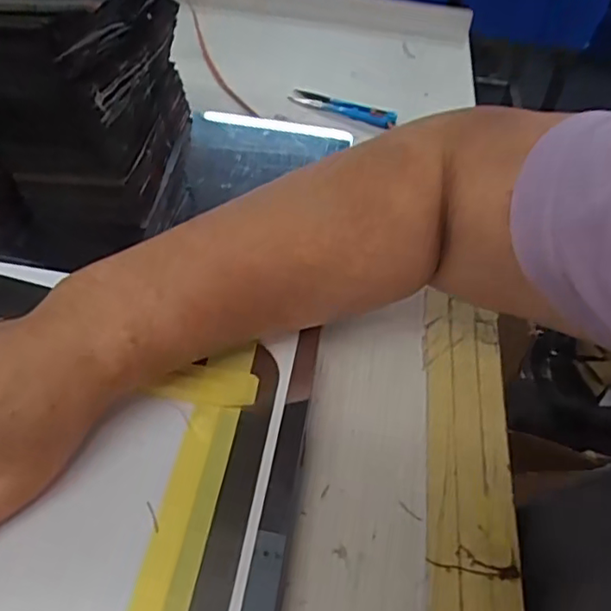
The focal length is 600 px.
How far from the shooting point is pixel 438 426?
1.094 feet

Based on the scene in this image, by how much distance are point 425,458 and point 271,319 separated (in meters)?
0.11

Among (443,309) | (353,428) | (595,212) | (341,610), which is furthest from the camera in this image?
(443,309)

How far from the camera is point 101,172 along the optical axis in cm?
36.0

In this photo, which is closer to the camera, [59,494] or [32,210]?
[59,494]

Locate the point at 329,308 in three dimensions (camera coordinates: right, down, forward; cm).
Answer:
(1.3, 0.2, 32.1)

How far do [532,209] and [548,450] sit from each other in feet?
1.97

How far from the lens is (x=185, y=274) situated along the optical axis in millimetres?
278

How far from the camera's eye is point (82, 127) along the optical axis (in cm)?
33.6

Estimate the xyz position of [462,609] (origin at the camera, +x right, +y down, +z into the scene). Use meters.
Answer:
(0.071, 0.138, 0.271)

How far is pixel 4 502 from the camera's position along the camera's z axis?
0.809 ft

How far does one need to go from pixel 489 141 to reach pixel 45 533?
0.27 meters

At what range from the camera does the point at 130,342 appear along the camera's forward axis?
0.876 ft

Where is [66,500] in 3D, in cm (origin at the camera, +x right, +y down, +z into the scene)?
(-10.6, 8.6, 26.4)

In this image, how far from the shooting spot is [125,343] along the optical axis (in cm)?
26.6

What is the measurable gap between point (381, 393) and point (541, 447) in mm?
515

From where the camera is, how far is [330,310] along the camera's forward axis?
12.72 inches

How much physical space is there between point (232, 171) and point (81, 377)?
0.779 feet

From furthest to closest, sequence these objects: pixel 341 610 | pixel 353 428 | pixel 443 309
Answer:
pixel 443 309 > pixel 353 428 > pixel 341 610

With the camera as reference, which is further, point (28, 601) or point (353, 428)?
point (353, 428)

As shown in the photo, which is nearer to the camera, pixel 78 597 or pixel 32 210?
pixel 78 597

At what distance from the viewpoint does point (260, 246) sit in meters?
0.29

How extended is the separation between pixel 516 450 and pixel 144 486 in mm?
608
